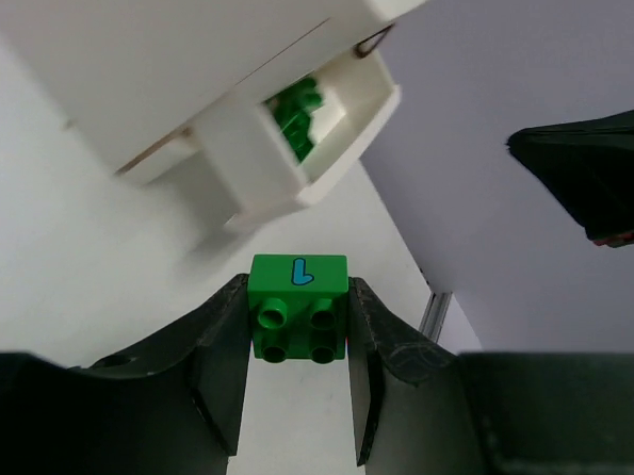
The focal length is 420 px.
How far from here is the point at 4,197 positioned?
0.279 meters

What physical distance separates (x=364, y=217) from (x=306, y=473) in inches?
14.15

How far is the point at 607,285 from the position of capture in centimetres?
69.1

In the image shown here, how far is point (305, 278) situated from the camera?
134 millimetres

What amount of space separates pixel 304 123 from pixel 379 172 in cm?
39.9

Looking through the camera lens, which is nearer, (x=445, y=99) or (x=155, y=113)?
(x=155, y=113)

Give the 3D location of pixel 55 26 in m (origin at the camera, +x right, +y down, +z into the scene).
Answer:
(-0.182, -0.147, 0.287)

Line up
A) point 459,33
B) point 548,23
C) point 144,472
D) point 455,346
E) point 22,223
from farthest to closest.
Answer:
point 455,346 > point 459,33 > point 548,23 > point 22,223 > point 144,472

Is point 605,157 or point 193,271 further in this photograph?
point 193,271

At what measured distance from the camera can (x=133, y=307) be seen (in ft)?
1.078

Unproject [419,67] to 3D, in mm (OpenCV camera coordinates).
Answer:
(154, -256, 628)

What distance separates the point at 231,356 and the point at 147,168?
275 mm

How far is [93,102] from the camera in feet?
1.027

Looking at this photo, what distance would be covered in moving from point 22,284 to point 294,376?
0.267 metres

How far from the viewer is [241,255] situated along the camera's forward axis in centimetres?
42.9

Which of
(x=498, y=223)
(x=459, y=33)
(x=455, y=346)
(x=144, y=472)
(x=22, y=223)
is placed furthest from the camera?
(x=455, y=346)

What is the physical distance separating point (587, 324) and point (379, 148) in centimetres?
48.7

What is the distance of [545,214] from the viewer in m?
0.669

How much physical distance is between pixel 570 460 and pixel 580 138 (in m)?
0.235

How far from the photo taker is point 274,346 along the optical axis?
14.1 cm

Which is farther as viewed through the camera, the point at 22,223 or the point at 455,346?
the point at 455,346

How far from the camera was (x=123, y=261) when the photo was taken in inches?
13.06

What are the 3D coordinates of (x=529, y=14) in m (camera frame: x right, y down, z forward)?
(0.276, -0.291, 0.540)
